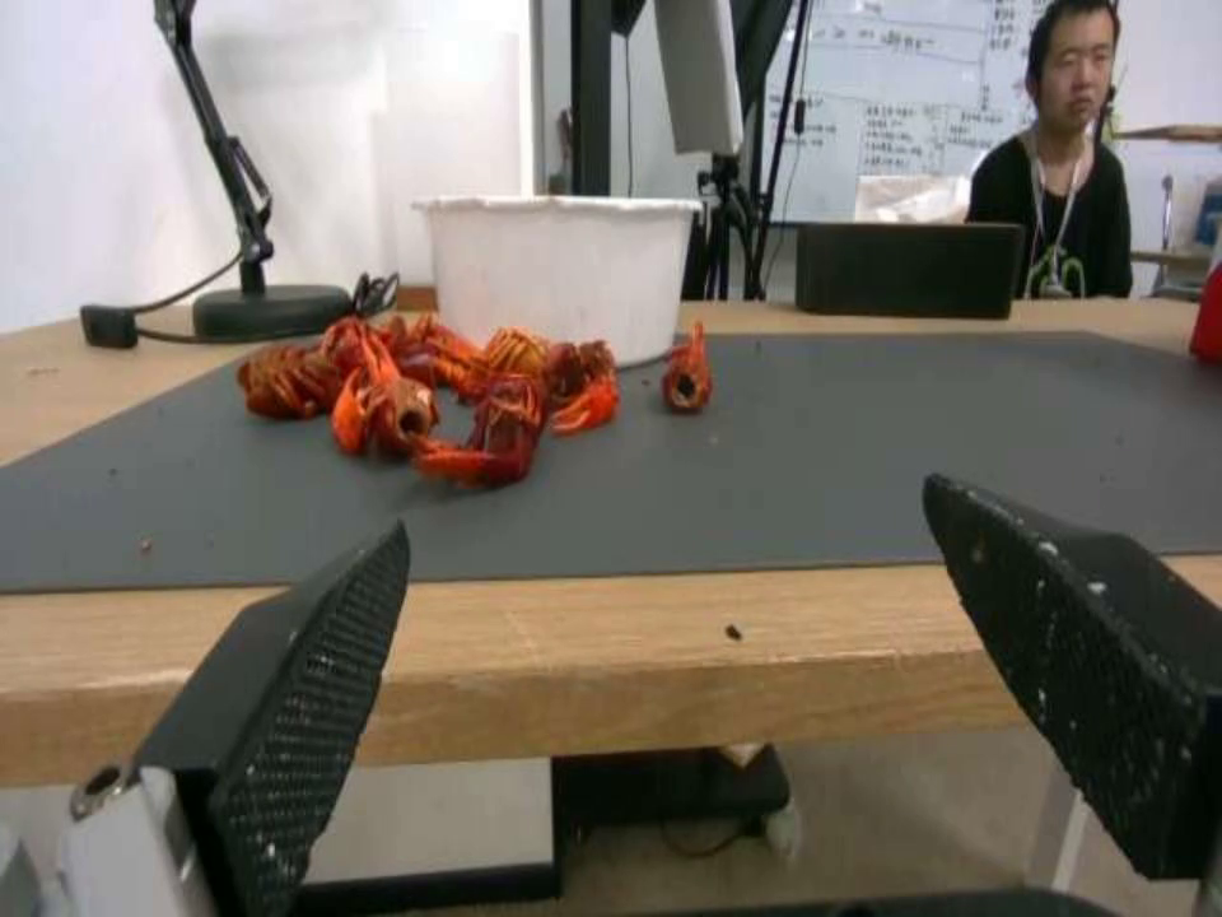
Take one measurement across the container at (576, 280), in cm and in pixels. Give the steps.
Physical size ≈ 18.2 cm
Edges: (434, 275), (681, 284)
Size in the image = √((681 - 434)² + (284 - 275)²) = 247 px
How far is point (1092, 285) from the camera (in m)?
1.839
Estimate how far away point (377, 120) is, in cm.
71.7
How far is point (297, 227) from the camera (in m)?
0.740
